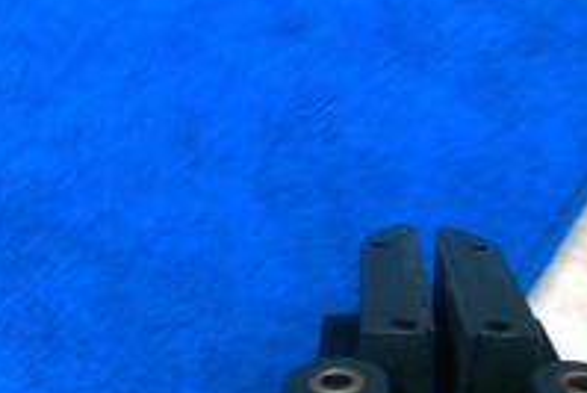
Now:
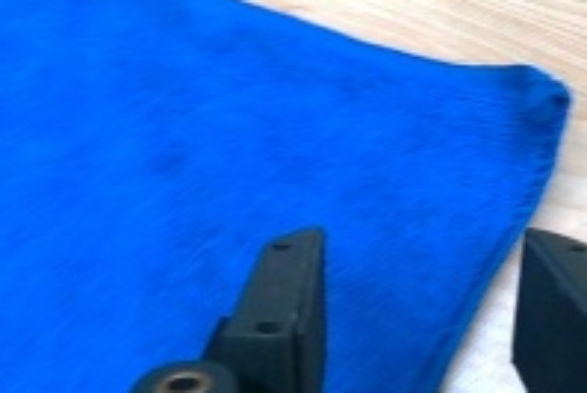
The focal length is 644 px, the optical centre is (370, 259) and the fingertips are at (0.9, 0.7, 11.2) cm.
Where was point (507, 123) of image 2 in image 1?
out of view
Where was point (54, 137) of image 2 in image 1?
out of view
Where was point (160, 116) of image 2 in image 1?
out of view
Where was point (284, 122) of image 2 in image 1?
[403, 10]
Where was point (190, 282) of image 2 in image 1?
[310, 141]
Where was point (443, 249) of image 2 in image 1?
[556, 147]
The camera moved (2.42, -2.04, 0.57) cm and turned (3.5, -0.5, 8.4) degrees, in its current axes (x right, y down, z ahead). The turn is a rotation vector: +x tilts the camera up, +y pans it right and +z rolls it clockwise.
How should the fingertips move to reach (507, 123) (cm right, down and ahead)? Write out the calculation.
Same point in image 1: out of view, so can't triangulate
Depth ≈ 16.3 cm
Right of the camera = (x - centre x) · depth / focal length = (507 - 370) · 16.3 / 644 = 3.5 cm
Down from the camera = (y - centre y) · depth / focal length = (123 - 259) · 16.3 / 644 = -3.4 cm
From the fingertips = (right, down, depth) - fingertips = (3.5, -3.4, 16.3) - (0.9, 0.7, 11.2) = (2.6, -4.1, 5.1) cm
Between the fingers? no
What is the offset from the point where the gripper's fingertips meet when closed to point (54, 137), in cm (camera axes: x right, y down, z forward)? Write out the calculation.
Same point in image 1: out of view, so can't triangulate
Depth ≈ 16.9 cm
Right of the camera = (x - centre x) · depth / focal length = (54 - 370) · 16.9 / 644 = -8.3 cm
Down from the camera = (y - centre y) · depth / focal length = (137 - 259) · 16.9 / 644 = -3.2 cm
From the fingertips = (right, down, depth) - fingertips = (-8.3, -3.2, 16.9) - (0.9, 0.7, 11.2) = (-9.2, -3.9, 5.7) cm
Between the fingers? no
